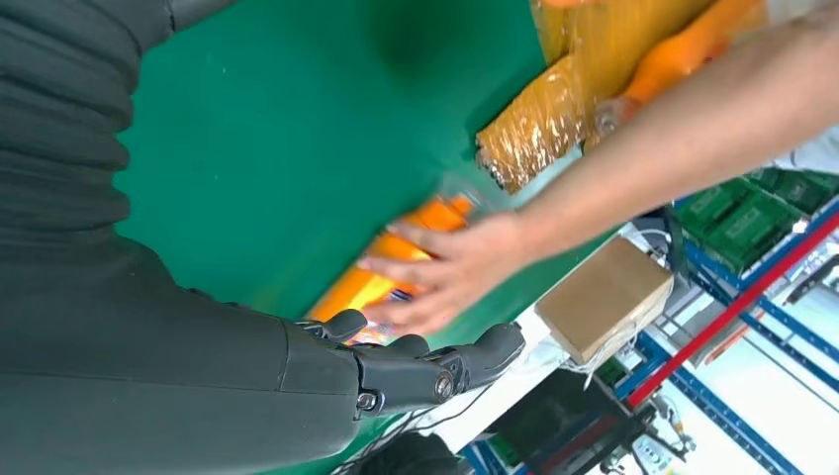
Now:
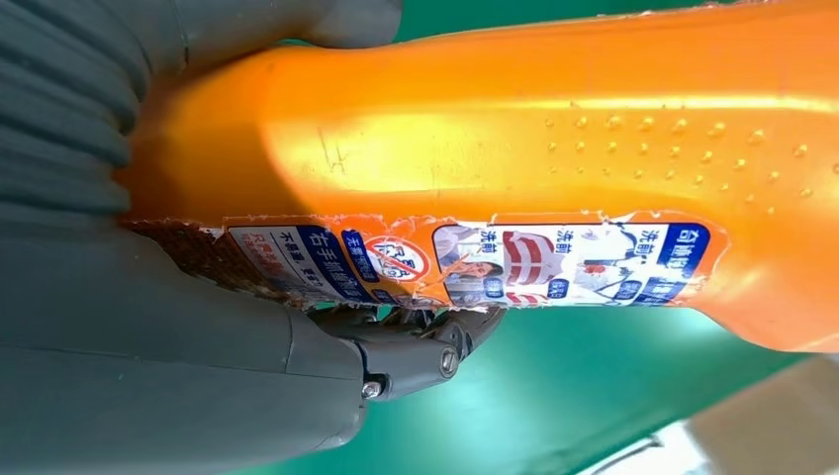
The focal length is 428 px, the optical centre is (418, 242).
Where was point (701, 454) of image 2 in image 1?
[548, 325]
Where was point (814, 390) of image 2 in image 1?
[612, 262]
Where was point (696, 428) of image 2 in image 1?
[541, 309]
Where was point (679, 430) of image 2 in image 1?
[531, 312]
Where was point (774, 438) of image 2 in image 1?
[590, 303]
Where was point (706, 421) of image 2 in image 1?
[548, 301]
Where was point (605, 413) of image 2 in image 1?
[472, 310]
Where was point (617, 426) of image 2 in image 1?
[484, 319]
